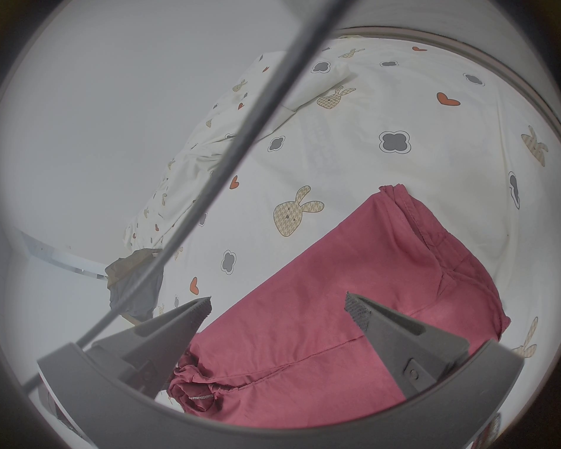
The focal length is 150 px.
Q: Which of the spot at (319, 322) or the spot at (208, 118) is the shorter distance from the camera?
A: spot at (319, 322)
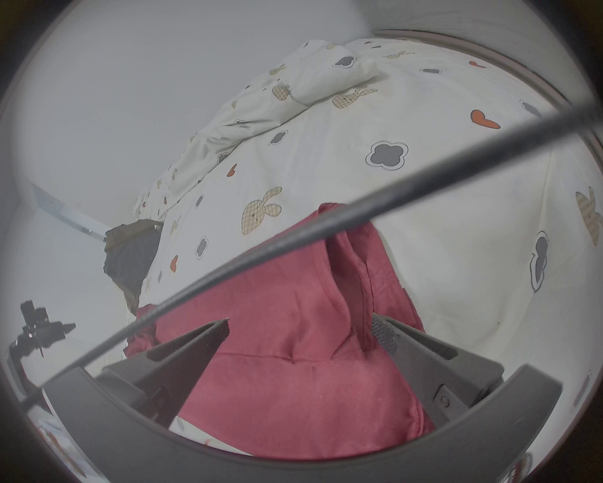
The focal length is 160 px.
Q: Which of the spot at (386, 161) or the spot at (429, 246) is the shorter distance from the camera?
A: spot at (429, 246)
